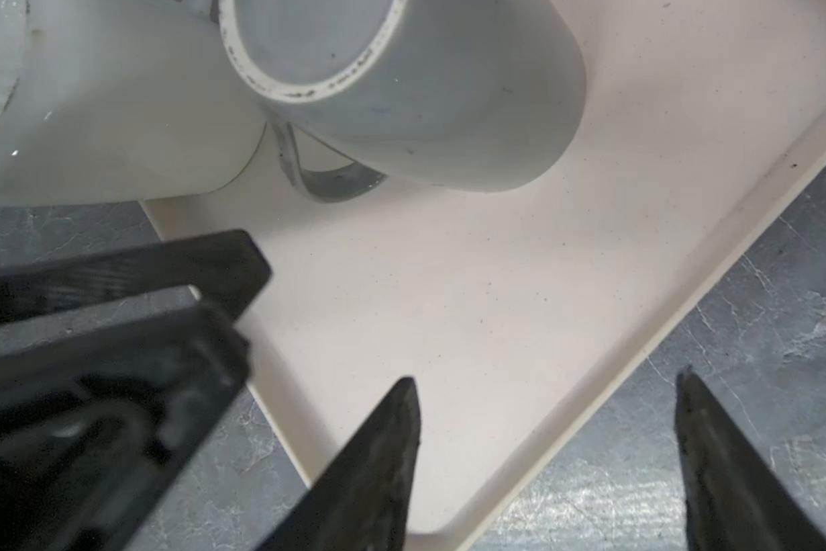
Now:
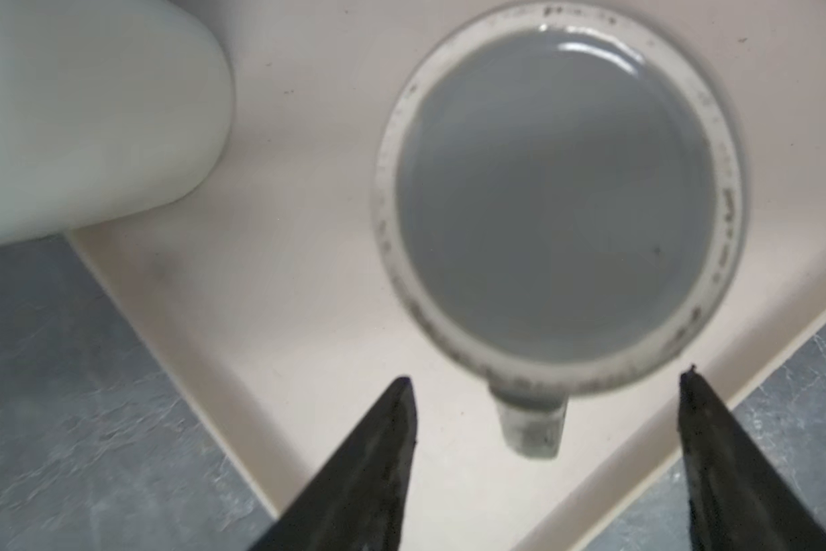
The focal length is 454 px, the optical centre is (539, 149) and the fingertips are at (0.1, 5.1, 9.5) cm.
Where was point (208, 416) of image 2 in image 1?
[255, 387]
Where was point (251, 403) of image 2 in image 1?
[288, 374]
